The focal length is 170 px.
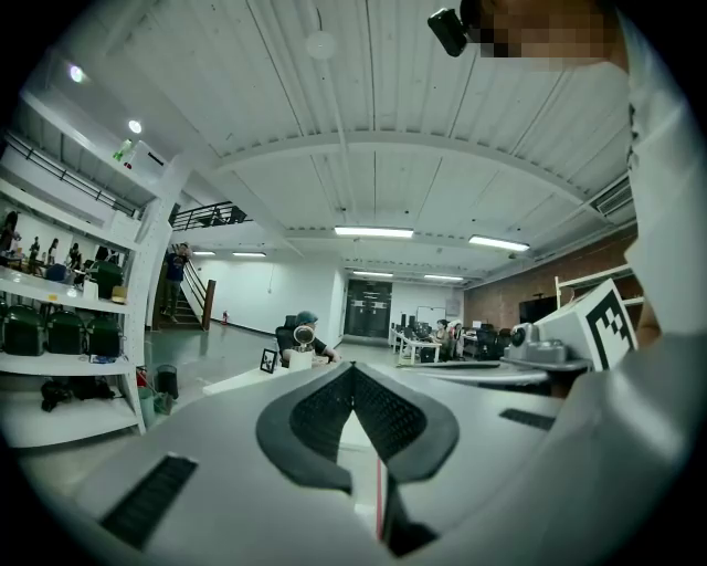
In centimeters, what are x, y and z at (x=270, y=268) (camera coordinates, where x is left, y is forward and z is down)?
(243.4, 469.1, -42.5)

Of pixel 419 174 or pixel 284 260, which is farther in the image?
pixel 284 260

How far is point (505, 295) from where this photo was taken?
366.5cm

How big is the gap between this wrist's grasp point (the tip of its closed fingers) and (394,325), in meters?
5.065

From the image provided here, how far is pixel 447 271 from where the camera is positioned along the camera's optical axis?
15.473 feet

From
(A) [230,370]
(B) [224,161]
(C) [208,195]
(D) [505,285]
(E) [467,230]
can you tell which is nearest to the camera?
(B) [224,161]

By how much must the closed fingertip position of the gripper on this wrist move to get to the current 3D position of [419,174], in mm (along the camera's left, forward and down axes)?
(-805, 1615, -1358)

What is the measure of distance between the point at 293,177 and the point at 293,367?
7.411 feet

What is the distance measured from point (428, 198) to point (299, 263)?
3.670m

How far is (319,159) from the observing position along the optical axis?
1.682m

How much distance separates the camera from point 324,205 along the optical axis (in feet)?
8.446

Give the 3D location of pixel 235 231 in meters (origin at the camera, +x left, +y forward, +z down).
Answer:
(3.058, 3.804, -1.342)

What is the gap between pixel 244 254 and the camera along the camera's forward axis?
443.3 centimetres

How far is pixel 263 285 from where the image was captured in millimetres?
4608

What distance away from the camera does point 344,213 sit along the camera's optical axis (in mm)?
2782

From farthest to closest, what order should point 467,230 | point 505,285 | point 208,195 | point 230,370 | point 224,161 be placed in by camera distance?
1. point 208,195
2. point 505,285
3. point 467,230
4. point 230,370
5. point 224,161

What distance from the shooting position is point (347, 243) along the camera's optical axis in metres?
4.001

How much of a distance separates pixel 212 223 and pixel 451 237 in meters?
6.525

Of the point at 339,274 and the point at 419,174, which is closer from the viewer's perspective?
the point at 419,174

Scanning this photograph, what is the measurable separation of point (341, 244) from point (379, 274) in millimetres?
1545

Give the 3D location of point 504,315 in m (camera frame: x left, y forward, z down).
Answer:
(-4.203, 3.610, 0.920)

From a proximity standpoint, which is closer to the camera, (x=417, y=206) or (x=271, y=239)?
(x=417, y=206)

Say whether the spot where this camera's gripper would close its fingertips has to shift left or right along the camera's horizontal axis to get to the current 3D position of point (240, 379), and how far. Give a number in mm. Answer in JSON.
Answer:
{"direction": "left", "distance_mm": 654}

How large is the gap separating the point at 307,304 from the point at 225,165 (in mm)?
3564

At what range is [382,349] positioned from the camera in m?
4.981

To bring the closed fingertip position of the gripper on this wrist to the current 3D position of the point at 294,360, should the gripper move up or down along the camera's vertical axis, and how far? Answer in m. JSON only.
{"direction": "down", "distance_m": 0.403}

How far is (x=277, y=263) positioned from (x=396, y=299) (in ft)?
12.167
